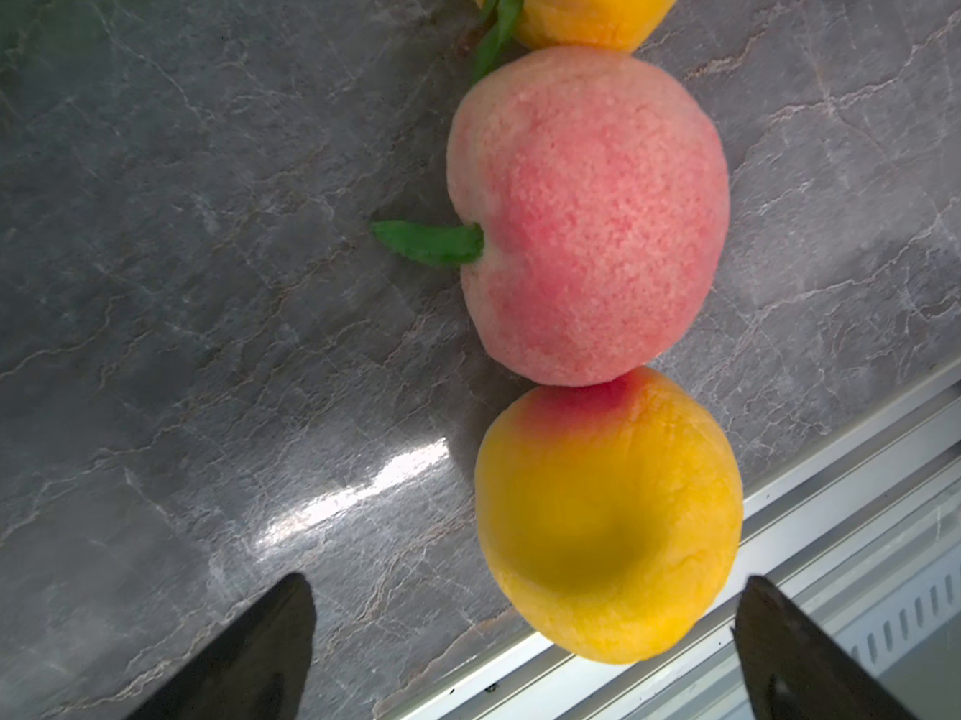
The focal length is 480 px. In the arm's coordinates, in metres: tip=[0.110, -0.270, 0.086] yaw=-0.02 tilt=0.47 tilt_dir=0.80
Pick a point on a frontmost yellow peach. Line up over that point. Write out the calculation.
Frontmost yellow peach: at (608, 514)
Where the gripper would land: (473, 512)
Offset right in the image ≈ 0.026 m
Offset up in the image ≈ 0.008 m
Image right, in the arm's axes = (cos(yaw), sin(yaw)) = (cos(-0.02), sin(-0.02)) = (1.000, -0.020)
Image up, in the arm's axes = (-sin(yaw), cos(yaw)) = (0.020, 1.000)
Move = offset right × image right + offset up × image up = 0.026 × (1.000, -0.020) + 0.008 × (0.020, 1.000) = (0.026, 0.007) m
Target = tip + move = (0.110, -0.270) + (0.026, 0.007) = (0.136, -0.263) m
Distance to move = √(0.026² + 0.007²) = 0.027 m
Lined up before the move (within 0.02 m)? 0.027 ≥ 0.02, so no
